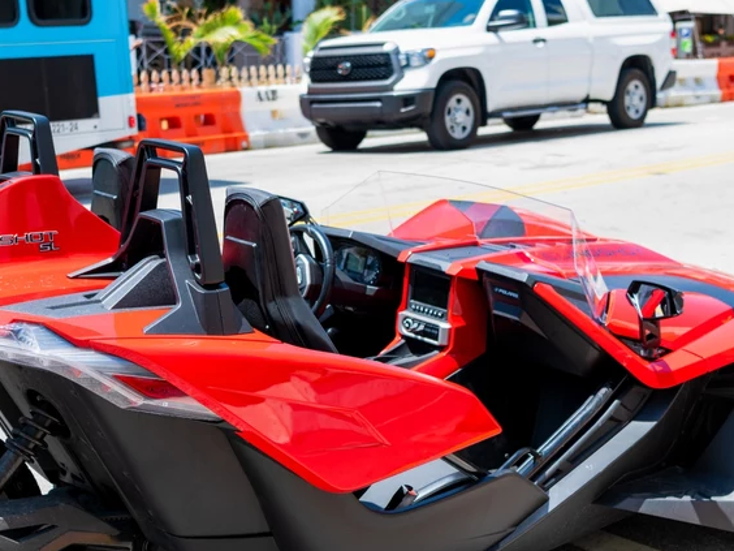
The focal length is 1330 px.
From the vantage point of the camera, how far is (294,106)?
19.8 metres

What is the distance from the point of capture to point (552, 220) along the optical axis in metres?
4.23

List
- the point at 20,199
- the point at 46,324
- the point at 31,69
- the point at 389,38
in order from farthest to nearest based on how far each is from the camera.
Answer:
the point at 389,38
the point at 31,69
the point at 20,199
the point at 46,324

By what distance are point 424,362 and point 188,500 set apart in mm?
1028

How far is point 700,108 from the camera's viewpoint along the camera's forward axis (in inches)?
946

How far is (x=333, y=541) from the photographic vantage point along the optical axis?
345 cm

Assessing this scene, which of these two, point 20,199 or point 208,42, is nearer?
point 20,199

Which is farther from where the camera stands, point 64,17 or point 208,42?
point 208,42

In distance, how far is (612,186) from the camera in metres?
13.0

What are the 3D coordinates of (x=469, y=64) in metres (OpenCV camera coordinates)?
(1.30, -2.69, 17.25)

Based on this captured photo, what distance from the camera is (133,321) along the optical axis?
319cm

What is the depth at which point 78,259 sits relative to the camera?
3.99 m

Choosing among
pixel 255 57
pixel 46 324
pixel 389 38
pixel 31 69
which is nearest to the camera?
pixel 46 324

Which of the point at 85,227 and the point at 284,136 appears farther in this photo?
the point at 284,136

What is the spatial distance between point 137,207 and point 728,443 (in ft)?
6.38

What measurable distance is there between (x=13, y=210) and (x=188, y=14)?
2311 centimetres

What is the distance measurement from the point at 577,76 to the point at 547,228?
14.9 m

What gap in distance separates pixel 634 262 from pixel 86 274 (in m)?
1.97

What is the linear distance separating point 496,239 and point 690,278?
2.50 feet

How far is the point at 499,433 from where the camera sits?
378 cm

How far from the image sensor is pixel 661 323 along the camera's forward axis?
13.9 ft

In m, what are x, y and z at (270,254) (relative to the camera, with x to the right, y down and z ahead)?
(-0.26, -0.06, 3.52)

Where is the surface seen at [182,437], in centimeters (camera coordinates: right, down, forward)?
(-46, 40, 326)
